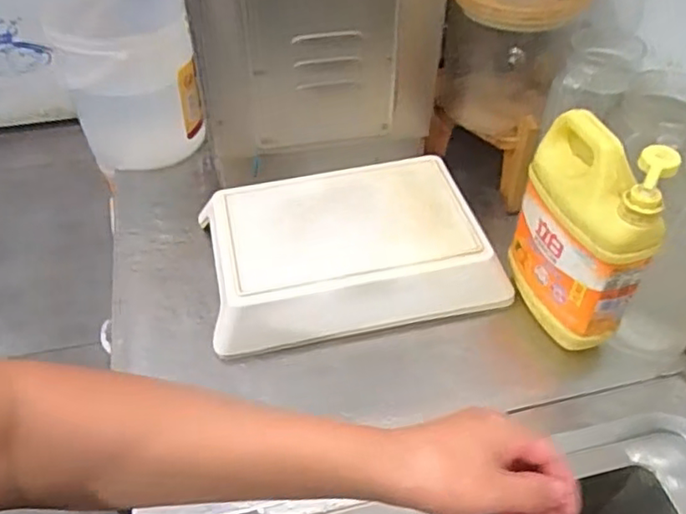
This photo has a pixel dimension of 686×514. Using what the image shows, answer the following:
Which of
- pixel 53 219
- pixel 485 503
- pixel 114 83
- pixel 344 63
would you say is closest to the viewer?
pixel 485 503

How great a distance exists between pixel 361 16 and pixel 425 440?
0.467m

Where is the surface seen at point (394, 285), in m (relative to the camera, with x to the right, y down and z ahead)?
(0.055, 0.031, 0.664)

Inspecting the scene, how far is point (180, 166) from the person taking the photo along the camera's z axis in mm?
878

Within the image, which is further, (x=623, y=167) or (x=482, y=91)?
(x=482, y=91)

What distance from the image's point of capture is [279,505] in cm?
56.2

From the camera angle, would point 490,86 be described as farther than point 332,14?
Yes

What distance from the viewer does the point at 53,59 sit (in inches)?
70.69

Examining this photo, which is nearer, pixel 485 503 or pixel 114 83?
pixel 485 503

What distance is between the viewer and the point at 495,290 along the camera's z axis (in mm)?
691

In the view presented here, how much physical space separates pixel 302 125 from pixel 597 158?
344 millimetres

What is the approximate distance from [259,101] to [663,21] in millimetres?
620

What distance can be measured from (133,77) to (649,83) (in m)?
0.587

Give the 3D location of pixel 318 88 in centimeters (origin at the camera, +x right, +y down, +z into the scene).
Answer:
(-2.8, -19.3, 71.2)

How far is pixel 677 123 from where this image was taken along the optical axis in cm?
55.5

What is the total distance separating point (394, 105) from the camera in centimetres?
74.4

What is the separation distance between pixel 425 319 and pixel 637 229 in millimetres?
247

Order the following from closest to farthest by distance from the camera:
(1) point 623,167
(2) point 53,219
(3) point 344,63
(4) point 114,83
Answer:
(1) point 623,167
(3) point 344,63
(4) point 114,83
(2) point 53,219

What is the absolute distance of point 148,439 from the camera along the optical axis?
12.65 inches

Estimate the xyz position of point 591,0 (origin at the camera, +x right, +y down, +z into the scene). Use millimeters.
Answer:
(279, -289, 699)

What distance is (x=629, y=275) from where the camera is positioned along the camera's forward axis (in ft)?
1.848

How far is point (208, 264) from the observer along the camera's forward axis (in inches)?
29.19

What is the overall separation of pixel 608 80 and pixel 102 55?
1.866ft
